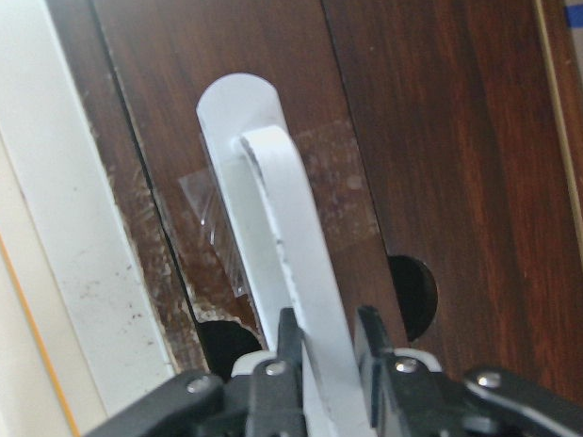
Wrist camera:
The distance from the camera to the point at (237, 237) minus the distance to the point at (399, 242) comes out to -3 cm.
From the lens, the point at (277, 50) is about 16 cm away.
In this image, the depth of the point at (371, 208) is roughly 18 cm.
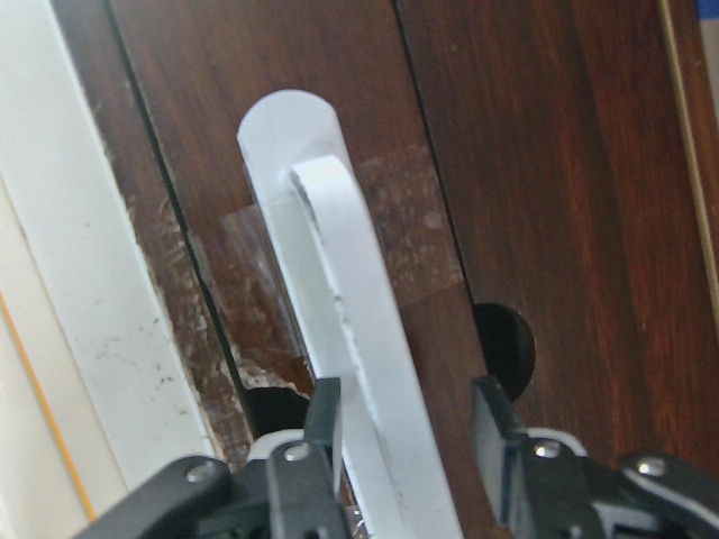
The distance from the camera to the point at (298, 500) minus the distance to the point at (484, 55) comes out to -9 cm.
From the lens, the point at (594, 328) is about 19 cm away.
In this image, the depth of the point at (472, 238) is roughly 18 cm.
